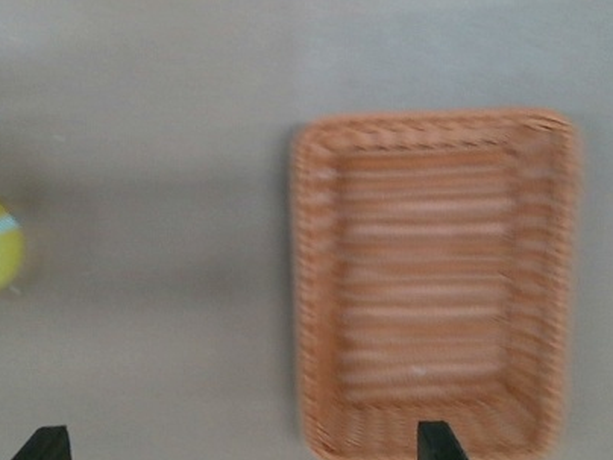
Query: Still short of the basket at pixel (x=434, y=217) after the jaws advance 20 cm straight ahead? True or false?
Result: true
Query: What left/right and up/down correction puts the basket at pixel (x=434, y=217) dead ahead of the jaws in cm? A rough figure will do.
Result: Roughly 16 cm right and 1 cm up.
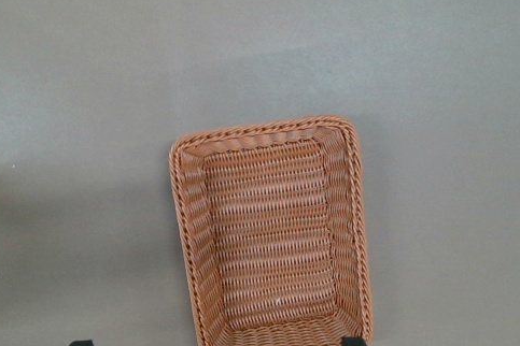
Query: Still short of the basket at pixel (x=267, y=195) after the jaws advance 19 cm straight ahead? True or false?
Result: true
Query: What left/right and up/down correction puts the basket at pixel (x=267, y=195) dead ahead of the jaws in cm? A rough figure will do.
Result: Roughly 4 cm right and 1 cm up.
